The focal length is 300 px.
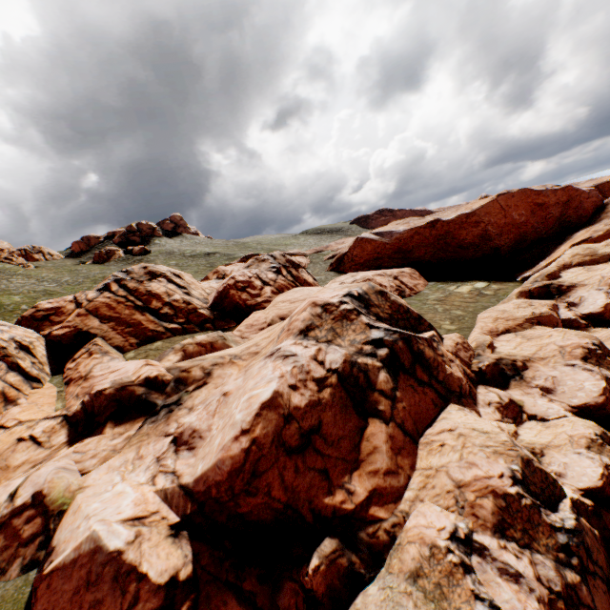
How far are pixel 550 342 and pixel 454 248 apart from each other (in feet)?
99.6

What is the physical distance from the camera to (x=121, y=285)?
30.9 m

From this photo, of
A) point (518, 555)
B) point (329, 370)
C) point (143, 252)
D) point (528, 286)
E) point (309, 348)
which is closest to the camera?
point (518, 555)

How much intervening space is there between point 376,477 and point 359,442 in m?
1.20

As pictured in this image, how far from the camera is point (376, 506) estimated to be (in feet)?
31.2

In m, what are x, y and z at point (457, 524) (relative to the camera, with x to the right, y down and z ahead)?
(4.21, 6.09, 8.45)

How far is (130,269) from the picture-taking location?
34875 mm

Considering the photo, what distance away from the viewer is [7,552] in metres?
10.8

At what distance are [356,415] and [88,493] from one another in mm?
10772

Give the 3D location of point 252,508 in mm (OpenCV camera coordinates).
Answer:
(-1627, 6260, 9383)

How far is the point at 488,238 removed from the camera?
43031 millimetres

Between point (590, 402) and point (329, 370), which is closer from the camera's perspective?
point (329, 370)

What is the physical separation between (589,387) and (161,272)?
37.0 m

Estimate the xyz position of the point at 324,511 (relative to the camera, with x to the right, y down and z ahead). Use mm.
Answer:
(606, 6396, 9453)

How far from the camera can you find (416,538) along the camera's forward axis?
27.5ft

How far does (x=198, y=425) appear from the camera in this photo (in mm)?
13758

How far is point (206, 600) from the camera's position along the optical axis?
8.26m

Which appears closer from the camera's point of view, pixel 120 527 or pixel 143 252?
pixel 120 527

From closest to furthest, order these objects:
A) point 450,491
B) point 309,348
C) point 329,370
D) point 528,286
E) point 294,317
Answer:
point 450,491 → point 329,370 → point 309,348 → point 294,317 → point 528,286

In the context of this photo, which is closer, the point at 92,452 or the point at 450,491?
the point at 450,491

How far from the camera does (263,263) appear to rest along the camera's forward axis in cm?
3856

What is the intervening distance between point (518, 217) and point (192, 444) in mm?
49124

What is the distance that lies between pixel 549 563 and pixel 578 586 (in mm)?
669
